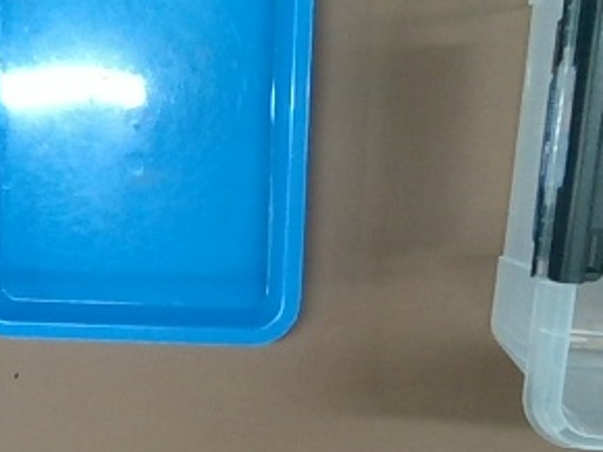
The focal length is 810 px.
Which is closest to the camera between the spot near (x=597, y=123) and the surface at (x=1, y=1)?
spot near (x=597, y=123)
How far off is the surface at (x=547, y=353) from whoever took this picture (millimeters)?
500
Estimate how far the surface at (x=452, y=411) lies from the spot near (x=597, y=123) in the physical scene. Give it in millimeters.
287
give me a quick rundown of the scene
A shallow blue tray sits at the upper left on a plain brown surface, with a bright light reflecting off it. On the right is part of a clear plastic container with a dark piece along its side. Both are cut off by the edges of the photo.
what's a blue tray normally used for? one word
Holding
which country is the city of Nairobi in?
Kenya
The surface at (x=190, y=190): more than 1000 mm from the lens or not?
No
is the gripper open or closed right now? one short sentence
I can't tell, since no gripper fingers are clearly visible in the photo.
